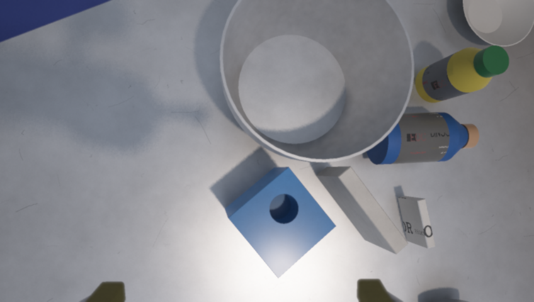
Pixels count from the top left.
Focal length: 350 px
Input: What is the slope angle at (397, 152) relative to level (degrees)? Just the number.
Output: 36
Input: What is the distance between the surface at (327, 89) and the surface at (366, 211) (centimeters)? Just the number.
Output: 15.6
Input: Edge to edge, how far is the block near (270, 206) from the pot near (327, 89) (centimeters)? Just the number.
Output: 0.8
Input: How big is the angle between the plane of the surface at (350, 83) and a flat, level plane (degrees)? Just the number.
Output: 66
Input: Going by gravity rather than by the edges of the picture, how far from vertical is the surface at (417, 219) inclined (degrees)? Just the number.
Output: 0
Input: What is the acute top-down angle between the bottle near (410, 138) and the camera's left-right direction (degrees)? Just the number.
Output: 3
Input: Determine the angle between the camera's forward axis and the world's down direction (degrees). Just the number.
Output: 10
